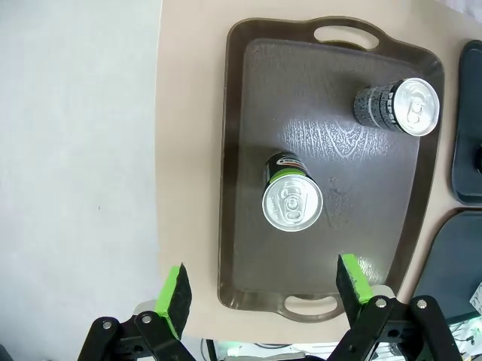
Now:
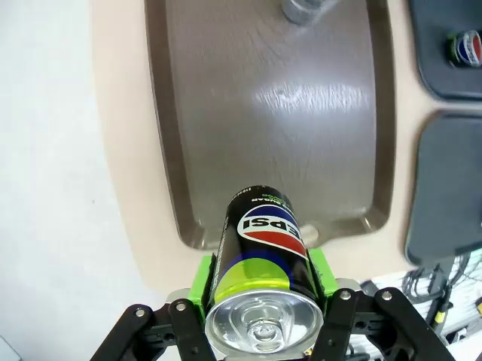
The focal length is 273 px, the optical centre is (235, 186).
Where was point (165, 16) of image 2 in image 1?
[244, 97]
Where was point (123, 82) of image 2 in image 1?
[192, 154]
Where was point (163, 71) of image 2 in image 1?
[234, 154]
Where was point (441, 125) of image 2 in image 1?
[456, 222]
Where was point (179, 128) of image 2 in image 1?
[239, 208]
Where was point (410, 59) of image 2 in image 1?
[445, 165]
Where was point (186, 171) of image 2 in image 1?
[237, 244]
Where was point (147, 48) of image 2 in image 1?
[222, 127]
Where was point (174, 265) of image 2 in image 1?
[206, 316]
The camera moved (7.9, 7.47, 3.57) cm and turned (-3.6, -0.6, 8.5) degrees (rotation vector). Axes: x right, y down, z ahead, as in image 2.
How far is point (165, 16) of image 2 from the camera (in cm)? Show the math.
In image 1: (244, 97)
Lens distortion: too large to triangulate
Estimated depth: about 27.2 cm
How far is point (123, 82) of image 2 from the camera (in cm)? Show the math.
In image 1: (192, 154)
Lens distortion: too large to triangulate
Estimated depth: about 30.0 cm
